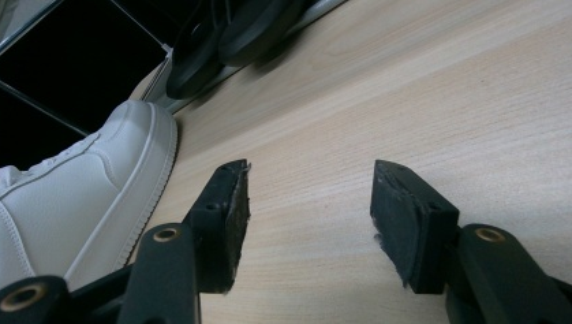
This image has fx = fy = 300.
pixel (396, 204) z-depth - 80 mm
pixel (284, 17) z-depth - 227 mm
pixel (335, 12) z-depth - 236 mm
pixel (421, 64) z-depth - 145 mm
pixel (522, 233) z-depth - 85 mm
